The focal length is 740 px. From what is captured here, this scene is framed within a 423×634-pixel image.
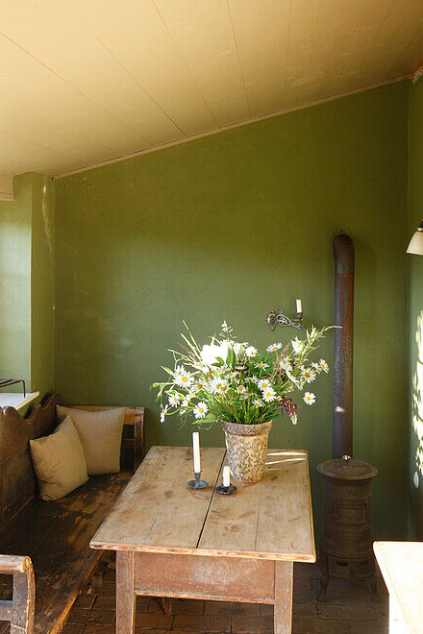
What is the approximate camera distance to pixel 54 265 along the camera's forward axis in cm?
567

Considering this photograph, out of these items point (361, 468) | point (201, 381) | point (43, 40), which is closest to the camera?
point (43, 40)

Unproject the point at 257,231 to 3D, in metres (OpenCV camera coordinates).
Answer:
(0.34, -0.63, 5.55)

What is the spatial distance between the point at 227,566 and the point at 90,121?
2491 mm

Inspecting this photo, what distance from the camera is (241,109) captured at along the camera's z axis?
16.7ft

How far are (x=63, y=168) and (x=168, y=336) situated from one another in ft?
4.62

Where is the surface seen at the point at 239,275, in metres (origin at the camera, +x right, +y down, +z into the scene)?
(0.21, -0.30, 5.55)

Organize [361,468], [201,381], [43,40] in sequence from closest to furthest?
[43,40], [201,381], [361,468]

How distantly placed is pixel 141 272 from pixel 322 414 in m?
1.72

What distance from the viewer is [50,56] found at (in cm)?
292

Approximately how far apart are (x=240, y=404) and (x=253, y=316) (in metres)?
1.84

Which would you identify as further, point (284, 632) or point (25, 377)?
point (25, 377)

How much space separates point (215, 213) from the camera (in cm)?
557

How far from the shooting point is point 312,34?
373 centimetres

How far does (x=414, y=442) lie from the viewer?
16.9 ft

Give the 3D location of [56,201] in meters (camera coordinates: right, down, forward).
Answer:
(-1.15, -0.85, 5.64)

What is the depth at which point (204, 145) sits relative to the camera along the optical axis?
5584 mm

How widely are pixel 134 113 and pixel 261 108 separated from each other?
1.24 m

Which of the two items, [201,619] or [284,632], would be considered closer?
[284,632]

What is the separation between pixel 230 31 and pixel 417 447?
3.02m

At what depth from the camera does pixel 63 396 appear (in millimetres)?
5688

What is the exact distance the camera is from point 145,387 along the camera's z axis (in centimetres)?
564

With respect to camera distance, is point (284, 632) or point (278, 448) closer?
point (284, 632)
